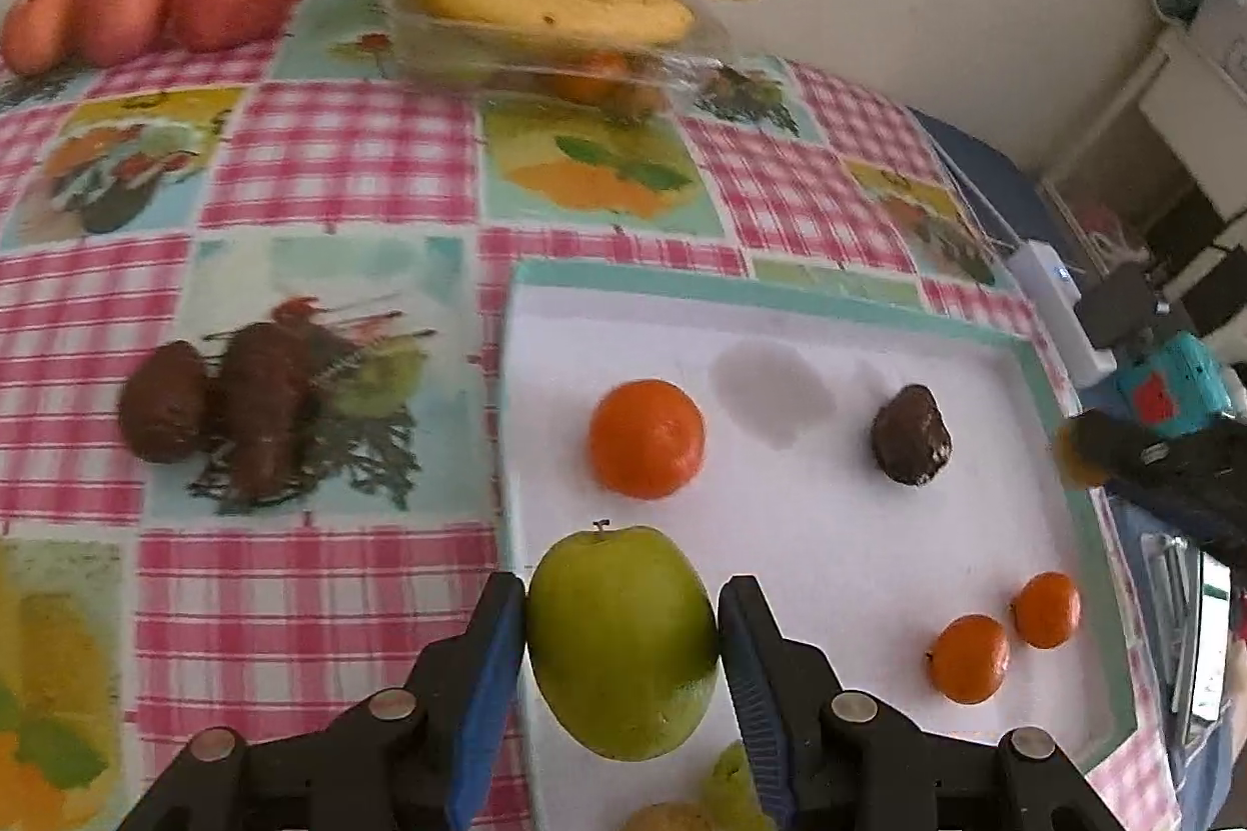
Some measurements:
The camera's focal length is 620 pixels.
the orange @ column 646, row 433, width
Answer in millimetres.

Roughly 37 mm

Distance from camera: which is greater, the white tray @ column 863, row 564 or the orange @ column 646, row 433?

The white tray

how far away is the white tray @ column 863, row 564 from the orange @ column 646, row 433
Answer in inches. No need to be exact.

Roughly 4 in

